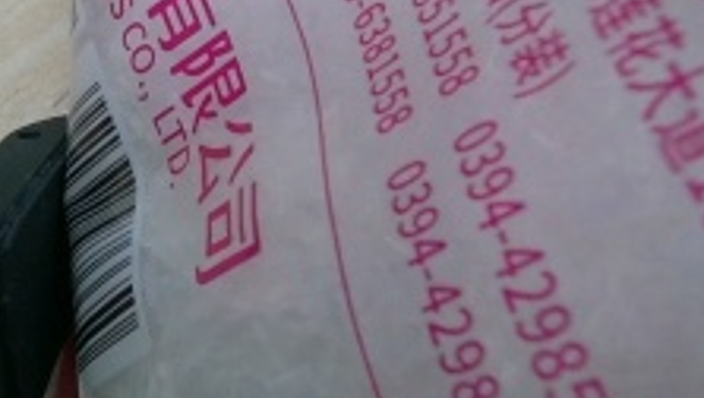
How far off is the packet at [484, 150] from whoever took this picture in millimeters? Roughly is fine.
59 millimetres

